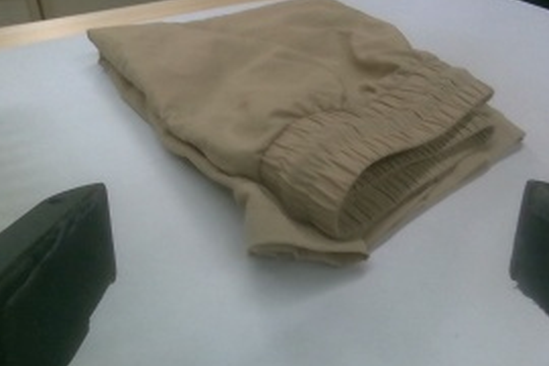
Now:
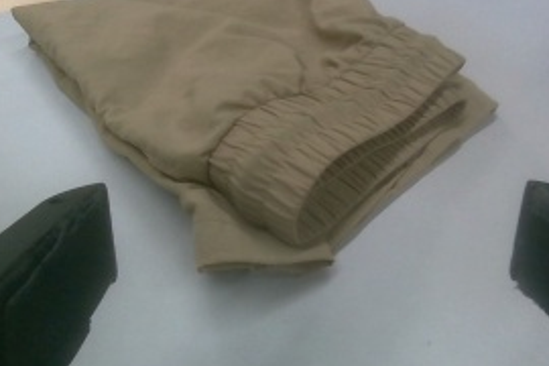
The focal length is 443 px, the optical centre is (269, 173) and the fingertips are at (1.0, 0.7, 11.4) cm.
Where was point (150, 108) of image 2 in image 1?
[208, 115]
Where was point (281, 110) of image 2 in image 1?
[326, 120]
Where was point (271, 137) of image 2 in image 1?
[318, 140]
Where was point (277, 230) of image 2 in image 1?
[320, 222]
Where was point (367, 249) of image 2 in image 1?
[398, 249]
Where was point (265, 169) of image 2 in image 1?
[312, 166]
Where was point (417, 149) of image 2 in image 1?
[448, 167]
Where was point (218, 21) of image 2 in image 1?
[268, 48]
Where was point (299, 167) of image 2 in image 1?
[343, 165]
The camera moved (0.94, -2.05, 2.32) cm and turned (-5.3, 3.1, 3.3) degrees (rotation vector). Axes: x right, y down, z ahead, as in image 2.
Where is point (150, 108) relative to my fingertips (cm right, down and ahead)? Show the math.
Same point in image 1: (208, 115)
Lens distortion: small
Corrected for the turn = (208, 115) rotated by (5.3, -3.1, -3.3) degrees = (178, 76)
Shift in y = 76 - 108 = -32 px
Pixels from centre = 76 - 173 = -97 px
Depth = (focal length * move down - pixels from centre * move ahead) / shift = (443 * (-2.05) - (-97) * 2.32) / (-32) = (-908.15 - (-225.04)) / (-32) = -683.11 / (-32) = 21.3 cm
Right of the camera = (x - centre x) * depth / focal length = (150 - 269) * 21.3 / 443 = -5.7 cm
Down from the camera = (y - centre y) * depth / focal length = (108 - 173) * 21.3 / 443 = -3.1 cm
Offset = (right, down, depth) - fingertips = (-5.7, -3.1, 21.3) - (1.0, 0.7, 11.4) = (-6.7, -3.8, 9.9) cm
If I closed now, would that point be between the fingertips? no
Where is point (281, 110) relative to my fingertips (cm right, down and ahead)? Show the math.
Same point in image 1: (326, 120)
Lens distortion: small
Corrected for the turn = (326, 120) rotated by (5.3, -3.1, -3.3) degrees = (298, 76)
Shift in y = 76 - 110 = -34 px
Pixels from centre = 76 - 173 = -97 px
Depth = (focal length * move down - pixels from centre * move ahead) / shift = (443 * (-2.05) - (-97) * 2.32) / (-34) = (-908.15 - (-225.04)) / (-34) = -683.11 / (-34) = 20.1 cm
Right of the camera = (x - centre x) * depth / focal length = (281 - 269) * 20.1 / 443 = 0.5 cm
Down from the camera = (y - centre y) * depth / focal length = (110 - 173) * 20.1 / 443 = -2.9 cm
Offset = (right, down, depth) - fingertips = (0.5, -2.9, 20.1) - (1.0, 0.7, 11.4) = (-0.5, -3.6, 8.7) cm
If I closed now, would that point be between the fingertips? no
